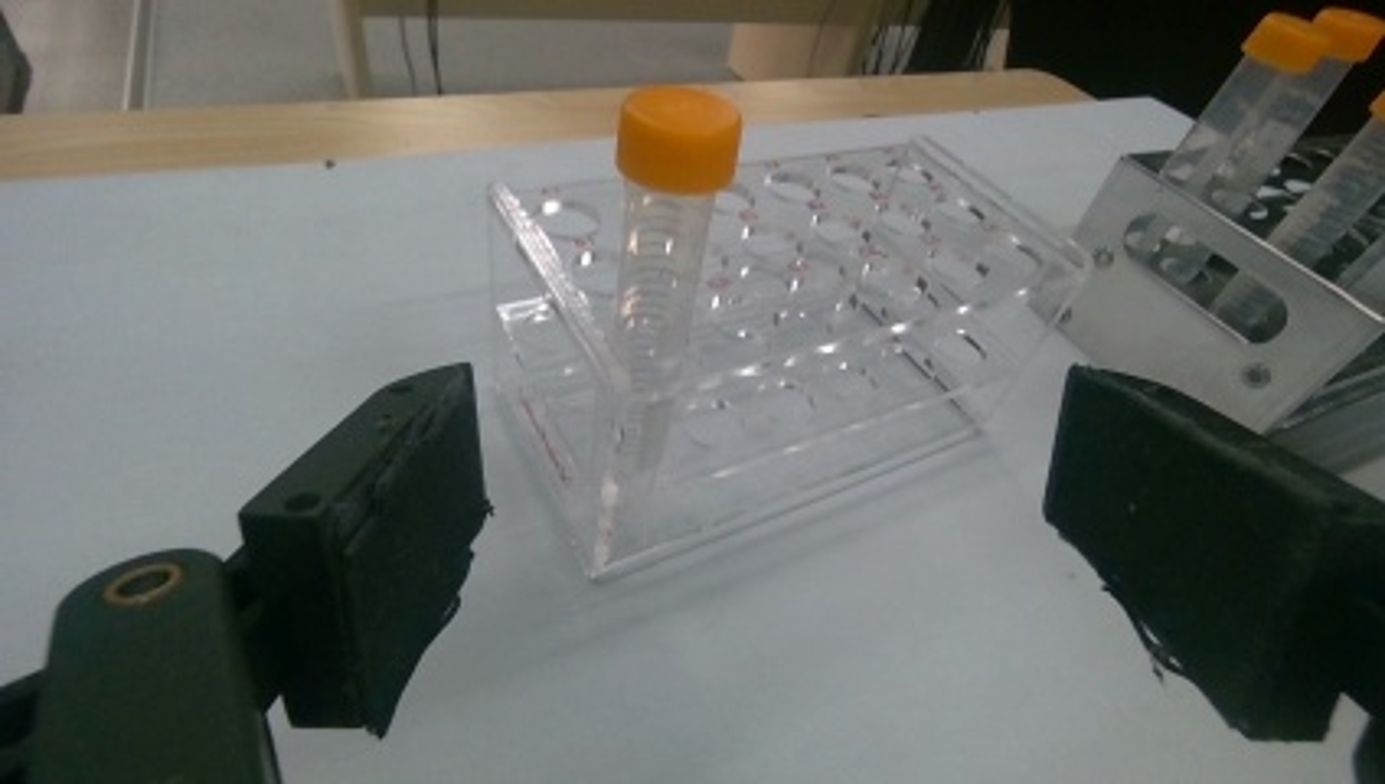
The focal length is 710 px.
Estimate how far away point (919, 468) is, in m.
0.24
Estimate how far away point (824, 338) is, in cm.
16.8
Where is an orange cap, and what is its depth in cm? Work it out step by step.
Location: (681, 122)
Edge pixels: (619, 142), (736, 142)
Apparent span = 736 − 619 = 117 px
Real span ≈ 1.9 cm
Depth = focal length × real span / apparent span = 710 × 1.9 / 117 = 11.5 cm
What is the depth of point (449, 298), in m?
0.26
